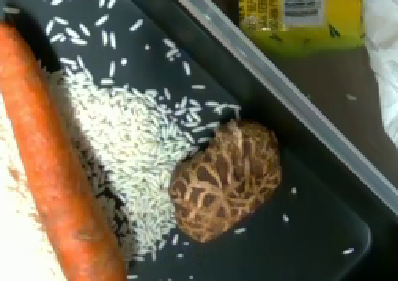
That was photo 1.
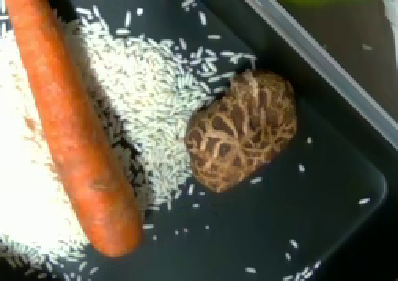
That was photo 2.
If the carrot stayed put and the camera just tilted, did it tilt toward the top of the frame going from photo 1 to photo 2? no
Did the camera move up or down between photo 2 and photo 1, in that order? up
